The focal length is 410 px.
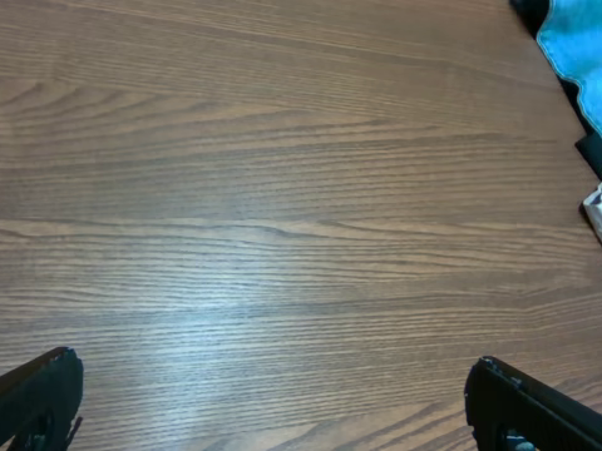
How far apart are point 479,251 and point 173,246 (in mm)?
306

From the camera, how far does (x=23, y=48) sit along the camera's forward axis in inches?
12.80

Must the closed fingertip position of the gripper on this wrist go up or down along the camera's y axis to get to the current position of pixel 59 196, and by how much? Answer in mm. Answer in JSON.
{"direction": "up", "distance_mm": 56}

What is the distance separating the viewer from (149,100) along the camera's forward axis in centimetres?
35.1

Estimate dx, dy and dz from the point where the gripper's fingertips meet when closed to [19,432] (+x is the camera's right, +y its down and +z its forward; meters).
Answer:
(-0.046, 0.005, -0.023)

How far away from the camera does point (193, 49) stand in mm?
389

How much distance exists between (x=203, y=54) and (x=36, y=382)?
37.5 cm

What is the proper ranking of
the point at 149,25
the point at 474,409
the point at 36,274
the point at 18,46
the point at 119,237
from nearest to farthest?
1. the point at 474,409
2. the point at 36,274
3. the point at 119,237
4. the point at 18,46
5. the point at 149,25

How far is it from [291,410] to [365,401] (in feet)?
0.21

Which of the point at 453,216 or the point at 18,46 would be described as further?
the point at 453,216

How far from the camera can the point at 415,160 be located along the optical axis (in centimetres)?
44.3

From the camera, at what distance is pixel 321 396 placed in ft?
1.03

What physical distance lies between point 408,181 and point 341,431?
0.814ft

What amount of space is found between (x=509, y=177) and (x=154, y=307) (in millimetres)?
420

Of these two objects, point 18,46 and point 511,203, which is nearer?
point 18,46

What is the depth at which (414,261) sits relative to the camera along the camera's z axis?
0.39 m

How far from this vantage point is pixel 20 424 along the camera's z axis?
7.1 cm

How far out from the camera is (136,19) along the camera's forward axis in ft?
1.24

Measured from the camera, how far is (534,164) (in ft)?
1.69

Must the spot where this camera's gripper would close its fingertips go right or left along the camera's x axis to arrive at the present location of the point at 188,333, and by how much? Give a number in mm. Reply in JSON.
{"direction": "left", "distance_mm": 76}

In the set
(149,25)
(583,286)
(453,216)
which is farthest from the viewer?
(583,286)

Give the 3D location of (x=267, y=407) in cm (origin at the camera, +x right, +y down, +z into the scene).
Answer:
(-2.5, 13.4, 29.6)

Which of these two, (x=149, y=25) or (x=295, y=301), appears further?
(x=149, y=25)

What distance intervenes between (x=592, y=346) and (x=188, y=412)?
1.359 feet

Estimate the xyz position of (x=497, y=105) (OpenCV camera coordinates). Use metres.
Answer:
(0.249, -0.152, 0.532)

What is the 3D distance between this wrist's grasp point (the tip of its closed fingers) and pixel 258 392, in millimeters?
223

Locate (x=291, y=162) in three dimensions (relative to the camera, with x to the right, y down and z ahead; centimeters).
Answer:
(-1.0, -5.9, 38.4)
